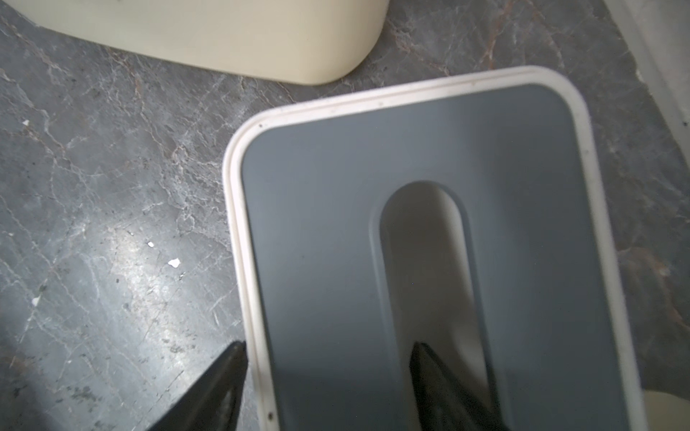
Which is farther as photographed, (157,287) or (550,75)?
(157,287)

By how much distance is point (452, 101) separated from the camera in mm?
81

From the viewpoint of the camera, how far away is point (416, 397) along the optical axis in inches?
3.36

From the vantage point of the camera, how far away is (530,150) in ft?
0.268

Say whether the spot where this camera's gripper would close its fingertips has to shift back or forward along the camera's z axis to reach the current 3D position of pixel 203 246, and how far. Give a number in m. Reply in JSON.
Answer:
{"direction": "forward", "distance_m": 0.041}

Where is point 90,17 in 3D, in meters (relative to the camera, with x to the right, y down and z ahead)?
(-0.139, -0.106, 0.138)

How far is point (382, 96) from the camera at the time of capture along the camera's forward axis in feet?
0.264

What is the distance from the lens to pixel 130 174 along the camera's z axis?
5.40 inches

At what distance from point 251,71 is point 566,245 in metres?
0.157

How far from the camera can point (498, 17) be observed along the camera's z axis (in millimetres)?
142

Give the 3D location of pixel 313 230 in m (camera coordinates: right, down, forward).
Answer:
(-0.006, 0.004, 0.078)

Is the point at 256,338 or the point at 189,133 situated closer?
the point at 256,338

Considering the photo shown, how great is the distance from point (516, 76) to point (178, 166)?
0.161m

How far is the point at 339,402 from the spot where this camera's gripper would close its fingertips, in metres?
0.019

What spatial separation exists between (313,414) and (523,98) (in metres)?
0.119

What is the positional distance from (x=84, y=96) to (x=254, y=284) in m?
0.157

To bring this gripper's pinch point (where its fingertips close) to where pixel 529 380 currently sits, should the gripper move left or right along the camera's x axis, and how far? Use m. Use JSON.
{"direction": "right", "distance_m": 0.062}

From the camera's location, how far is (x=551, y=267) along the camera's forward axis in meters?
0.079

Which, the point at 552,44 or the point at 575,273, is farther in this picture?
the point at 552,44

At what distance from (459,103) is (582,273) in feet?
0.213

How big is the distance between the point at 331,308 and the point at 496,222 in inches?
2.35

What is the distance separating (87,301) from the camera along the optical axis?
0.442 ft

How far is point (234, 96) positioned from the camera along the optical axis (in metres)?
0.138

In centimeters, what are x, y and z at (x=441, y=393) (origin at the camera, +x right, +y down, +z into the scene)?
(3.1, 4.7, 6.9)

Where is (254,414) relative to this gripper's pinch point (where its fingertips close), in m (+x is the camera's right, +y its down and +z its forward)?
(-0.042, 0.048, 0.034)
